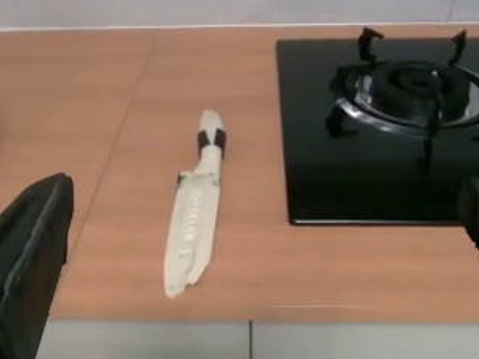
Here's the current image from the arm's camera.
breadth of the knife at [193, 207] - 44mm.
